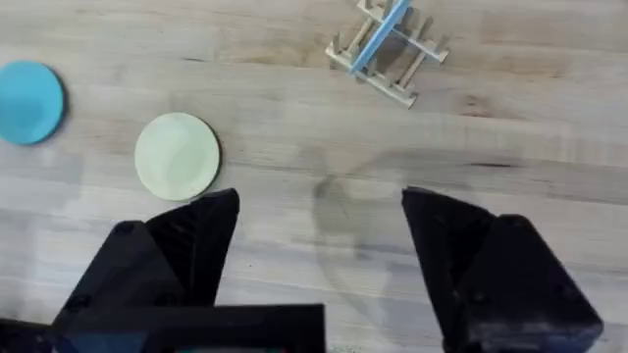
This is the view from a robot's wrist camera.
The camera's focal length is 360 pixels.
Length of the straight line joining the point at (531, 174) and the point at (569, 127)?
[a] 1.7 cm
[b] 3.5 cm
[c] 0.8 cm
[d] 7.1 cm
-> [d]
How far off is the point at (251, 164) from whoever took this picture?
[a] 46.8 cm
[b] 28.2 cm
-> [a]
depth from camera for the point at (224, 67)
[a] 47.3 cm
[b] 27.3 cm
-> [a]
Checking: how far is the point at (569, 127) from my camera right now?
[a] 30.0 cm
[b] 20.8 cm
[c] 43.3 cm
-> [c]
